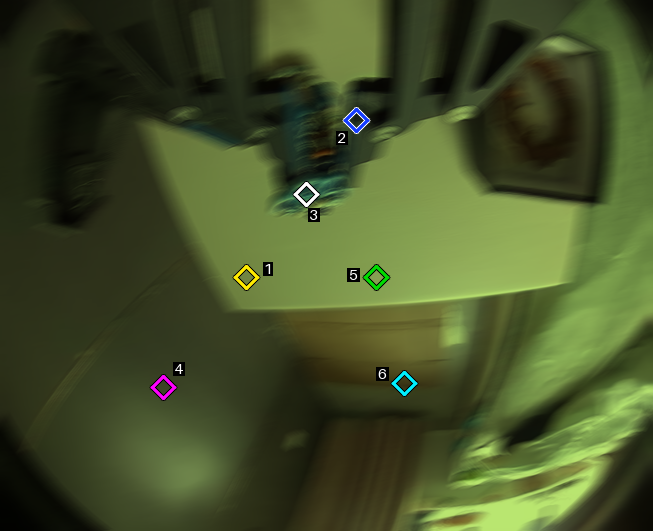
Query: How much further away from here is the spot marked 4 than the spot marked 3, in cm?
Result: about 37.1 cm
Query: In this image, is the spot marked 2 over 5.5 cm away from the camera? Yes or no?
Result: yes
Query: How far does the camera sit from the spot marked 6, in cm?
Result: about 105.5 cm
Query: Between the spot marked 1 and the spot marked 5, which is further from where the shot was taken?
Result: the spot marked 1
